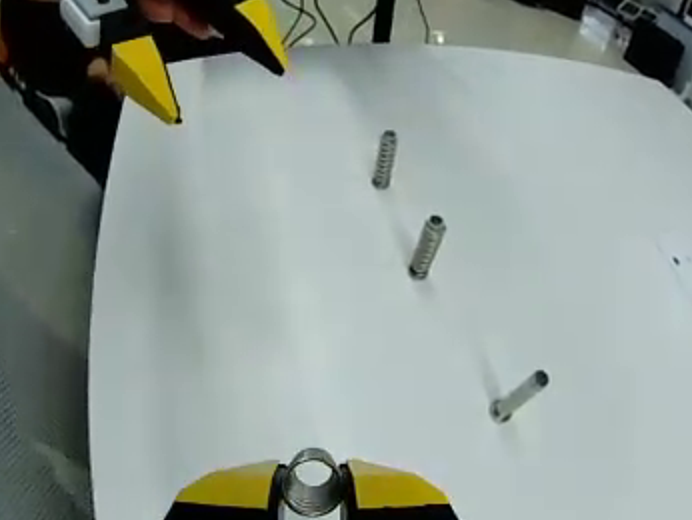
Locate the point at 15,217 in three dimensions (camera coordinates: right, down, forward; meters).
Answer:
(-0.262, -0.039, 0.262)

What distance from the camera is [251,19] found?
0.653 ft

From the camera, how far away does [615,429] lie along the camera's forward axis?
25.8 cm

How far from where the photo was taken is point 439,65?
0.590 metres

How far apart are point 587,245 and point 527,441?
219 millimetres

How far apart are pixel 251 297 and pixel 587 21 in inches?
213.69

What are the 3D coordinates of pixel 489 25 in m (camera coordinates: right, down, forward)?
(1.255, -1.998, 3.074)

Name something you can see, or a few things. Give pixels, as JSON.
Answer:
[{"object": "small spring", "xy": [309, 485]}]

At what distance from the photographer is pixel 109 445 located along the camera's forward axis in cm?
21.9

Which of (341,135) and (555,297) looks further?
(341,135)

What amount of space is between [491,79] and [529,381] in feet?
1.676

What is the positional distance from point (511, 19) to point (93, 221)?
4166 millimetres

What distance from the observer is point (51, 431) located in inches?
9.97

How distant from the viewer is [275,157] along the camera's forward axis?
0.404 m

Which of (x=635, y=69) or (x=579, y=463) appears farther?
(x=635, y=69)

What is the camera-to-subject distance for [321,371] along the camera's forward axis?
27.1 centimetres

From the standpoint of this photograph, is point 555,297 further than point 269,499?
Yes

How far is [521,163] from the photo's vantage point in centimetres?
44.7
